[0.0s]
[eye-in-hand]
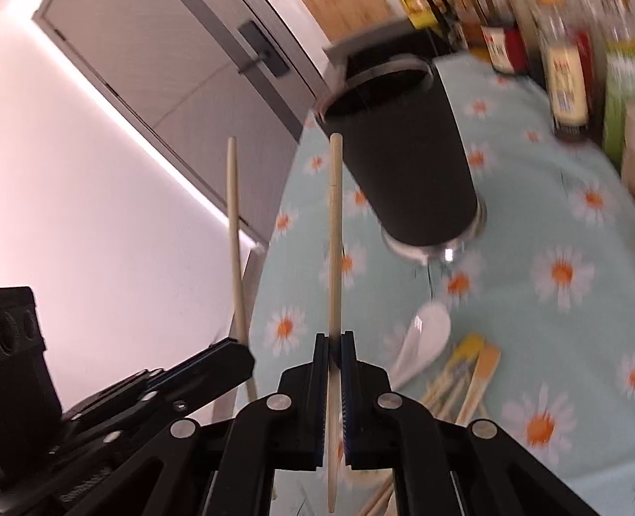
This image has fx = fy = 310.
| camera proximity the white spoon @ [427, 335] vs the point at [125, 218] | The white spoon @ [427, 335] |
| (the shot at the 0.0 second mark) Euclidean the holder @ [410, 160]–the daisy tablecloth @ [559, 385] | 0.2 metres |
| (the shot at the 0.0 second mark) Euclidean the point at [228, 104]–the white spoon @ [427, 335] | 1.3 metres |
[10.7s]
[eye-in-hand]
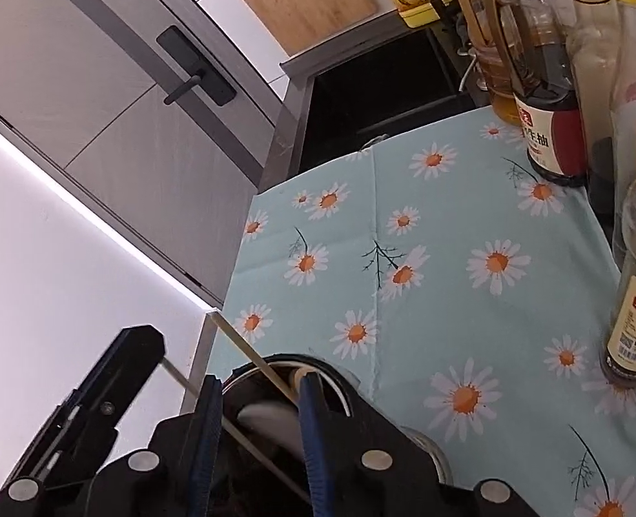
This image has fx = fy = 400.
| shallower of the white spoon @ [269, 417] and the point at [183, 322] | The white spoon @ [269, 417] |
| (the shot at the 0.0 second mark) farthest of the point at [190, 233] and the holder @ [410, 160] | The point at [190, 233] |
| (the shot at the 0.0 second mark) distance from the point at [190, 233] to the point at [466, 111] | 1.5 metres |
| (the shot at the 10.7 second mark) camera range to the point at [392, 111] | 0.9 metres |
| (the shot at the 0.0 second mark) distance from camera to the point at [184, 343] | 1.4 metres |
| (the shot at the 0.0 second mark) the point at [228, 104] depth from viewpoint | 1.2 metres |
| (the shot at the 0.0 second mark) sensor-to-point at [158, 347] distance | 1.3 metres |
